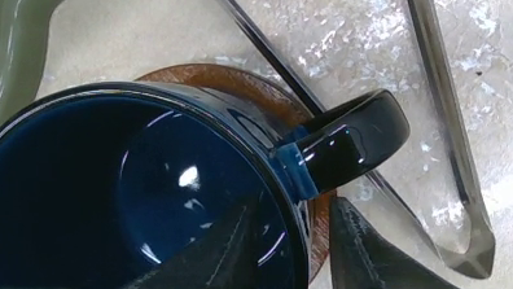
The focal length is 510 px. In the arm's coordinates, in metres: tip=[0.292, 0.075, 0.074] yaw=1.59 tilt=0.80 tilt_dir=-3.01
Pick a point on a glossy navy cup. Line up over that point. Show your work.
Glossy navy cup: at (104, 178)
Where the gripper would land: (293, 209)
Error right in the picture ≈ -0.069 m
Error up in the picture ≈ 0.005 m
Picture right, in the arm's axes = (cos(yaw), sin(yaw)) = (cos(1.59), sin(1.59)) = (-0.019, 1.000)
Picture up, in the arm's axes = (-sin(yaw), cos(yaw)) = (-1.000, -0.019)
Move = error right × picture right + error up × picture up = -0.069 × (-0.019, 1.000) + 0.005 × (-1.000, -0.019) = (-0.004, -0.069) m
Target = tip + move = (0.292, 0.075) + (-0.004, -0.069) = (0.288, 0.006) m
Distance to move = √((-0.004)² + (-0.069)²) = 0.069 m
Lined up before the move (within 0.02 m)? 0.069 ≥ 0.02, so no
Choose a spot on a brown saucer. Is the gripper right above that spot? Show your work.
Brown saucer: at (237, 82)
Where the gripper would land: (293, 209)
Error right in the picture ≈ -0.028 m
Error up in the picture ≈ 0.040 m
Picture right, in the arm's axes = (cos(yaw), sin(yaw)) = (cos(1.59), sin(1.59)) = (-0.019, 1.000)
Picture up, in the arm's axes = (-sin(yaw), cos(yaw)) = (-1.000, -0.019)
Move = error right × picture right + error up × picture up = -0.028 × (-0.019, 1.000) + 0.040 × (-1.000, -0.019) = (-0.039, -0.029) m
Target = tip + move = (0.292, 0.075) + (-0.039, -0.029) = (0.253, 0.046) m
Distance to move = √((-0.039)² + (-0.029)²) = 0.049 m
Lined up (within 0.02 m)? 0.049 ≥ 0.02, so no
